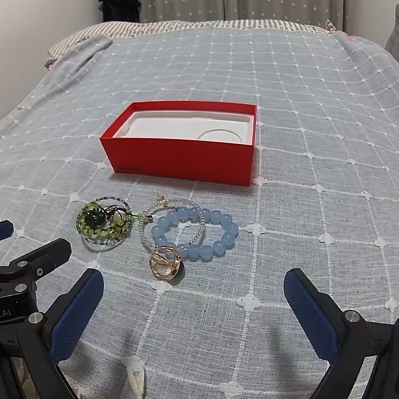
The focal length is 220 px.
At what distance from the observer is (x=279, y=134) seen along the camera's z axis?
0.304m

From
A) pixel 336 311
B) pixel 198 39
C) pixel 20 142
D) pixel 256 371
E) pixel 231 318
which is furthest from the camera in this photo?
pixel 198 39

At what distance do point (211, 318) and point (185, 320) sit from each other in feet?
0.062

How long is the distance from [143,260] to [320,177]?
220 millimetres

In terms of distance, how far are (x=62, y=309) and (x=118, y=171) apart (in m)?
0.225

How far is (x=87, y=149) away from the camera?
316 mm

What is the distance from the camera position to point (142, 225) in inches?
8.23

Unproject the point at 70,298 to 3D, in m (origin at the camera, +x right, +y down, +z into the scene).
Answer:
(-0.052, 0.040, 0.071)

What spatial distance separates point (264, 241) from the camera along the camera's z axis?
0.615 feet

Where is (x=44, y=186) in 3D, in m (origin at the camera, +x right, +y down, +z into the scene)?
(-0.226, -0.022, 0.263)

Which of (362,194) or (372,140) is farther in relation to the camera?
(372,140)

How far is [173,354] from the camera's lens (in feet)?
0.404

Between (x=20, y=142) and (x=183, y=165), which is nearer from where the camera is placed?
(x=183, y=165)

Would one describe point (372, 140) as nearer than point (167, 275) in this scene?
No

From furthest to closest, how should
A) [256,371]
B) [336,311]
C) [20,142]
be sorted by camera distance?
[20,142] → [256,371] → [336,311]

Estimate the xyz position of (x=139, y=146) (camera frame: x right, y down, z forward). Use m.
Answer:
(-0.065, -0.058, 0.228)

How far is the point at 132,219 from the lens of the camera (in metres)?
0.215

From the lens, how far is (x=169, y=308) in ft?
0.495

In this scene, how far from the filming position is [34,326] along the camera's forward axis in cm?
5.0

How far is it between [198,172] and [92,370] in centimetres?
21.4

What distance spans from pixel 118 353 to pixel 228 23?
1.014 meters

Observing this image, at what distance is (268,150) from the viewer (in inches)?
10.92

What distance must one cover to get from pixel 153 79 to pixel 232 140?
444mm
